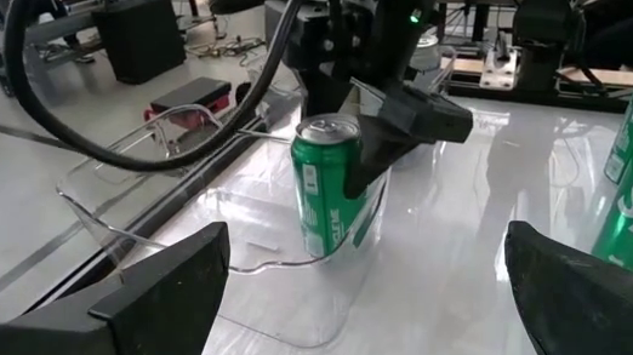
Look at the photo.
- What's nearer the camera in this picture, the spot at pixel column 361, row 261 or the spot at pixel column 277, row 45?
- the spot at pixel column 277, row 45
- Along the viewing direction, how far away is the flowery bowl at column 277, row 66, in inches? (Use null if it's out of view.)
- null
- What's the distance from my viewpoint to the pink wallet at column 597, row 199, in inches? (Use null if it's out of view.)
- null
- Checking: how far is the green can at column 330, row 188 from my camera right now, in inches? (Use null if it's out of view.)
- about 11.4 inches
